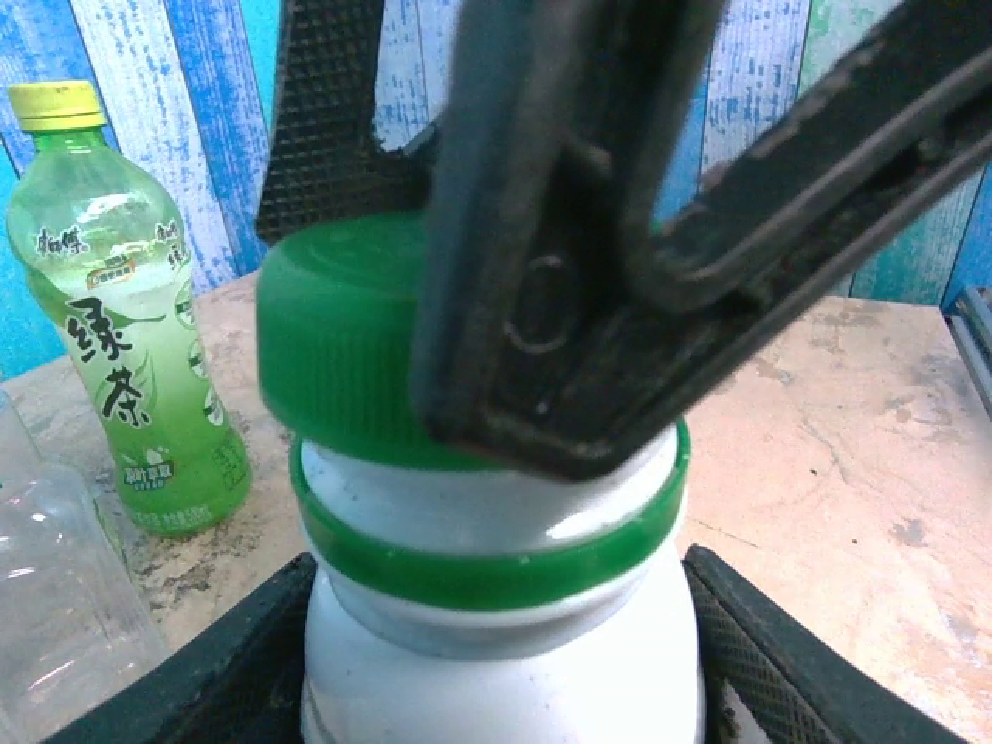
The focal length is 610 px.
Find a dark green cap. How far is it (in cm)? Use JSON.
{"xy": [338, 282], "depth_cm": 4.6}
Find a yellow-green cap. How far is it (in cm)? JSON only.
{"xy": [64, 104], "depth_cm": 23.9}
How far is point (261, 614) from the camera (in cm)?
7.2
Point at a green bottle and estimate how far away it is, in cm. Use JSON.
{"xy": [98, 236], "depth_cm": 24.9}
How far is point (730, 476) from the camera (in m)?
0.347
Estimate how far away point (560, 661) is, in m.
0.064
